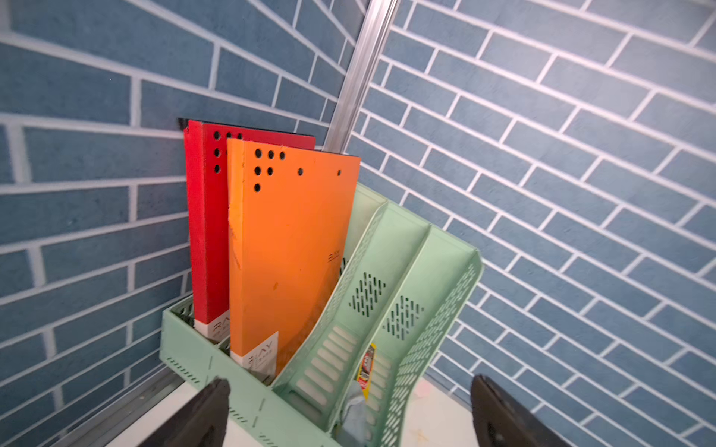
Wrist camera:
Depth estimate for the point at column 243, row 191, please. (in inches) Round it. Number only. 8
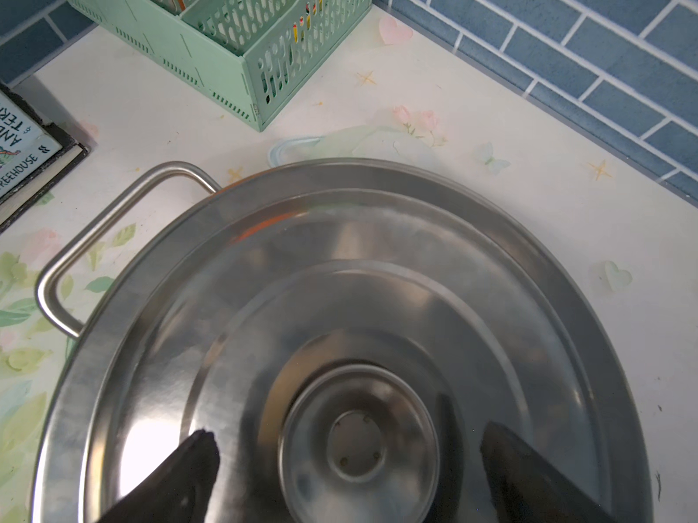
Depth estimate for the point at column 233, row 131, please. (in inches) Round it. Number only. 15
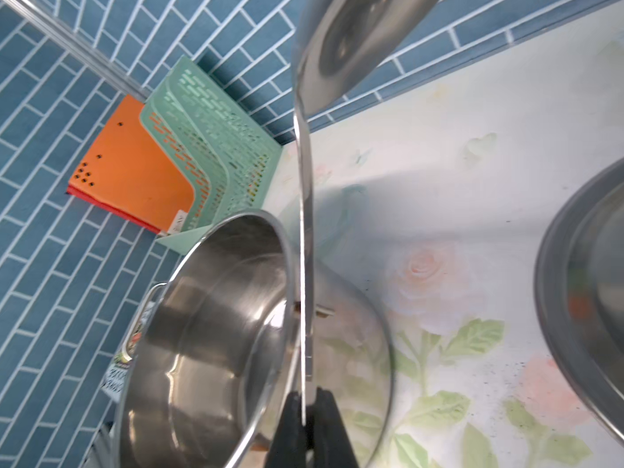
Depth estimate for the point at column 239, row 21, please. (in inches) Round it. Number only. 21
